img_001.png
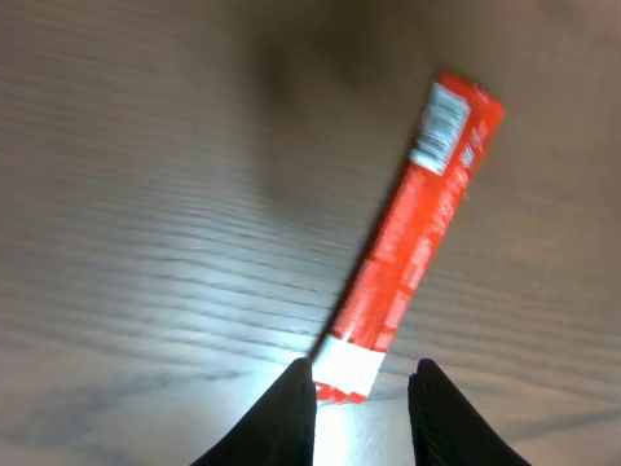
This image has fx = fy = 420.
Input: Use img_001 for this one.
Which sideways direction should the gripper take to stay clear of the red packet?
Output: Left.
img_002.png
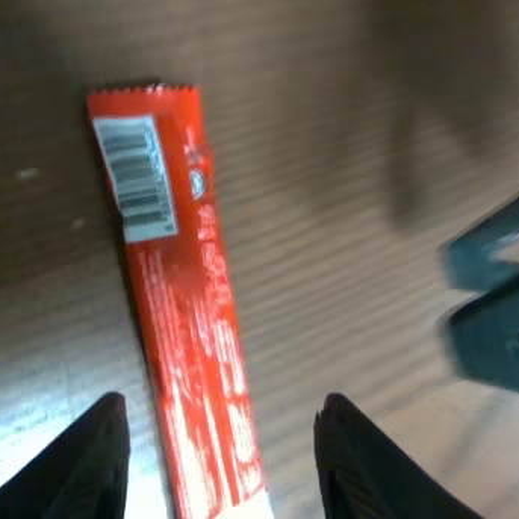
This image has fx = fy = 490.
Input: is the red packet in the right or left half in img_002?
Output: Left.
